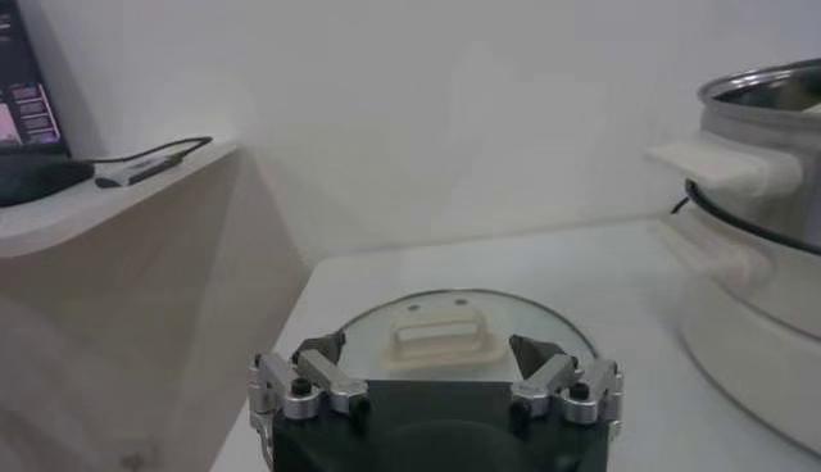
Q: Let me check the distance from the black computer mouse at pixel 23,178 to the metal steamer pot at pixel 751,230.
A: 58.9 centimeters
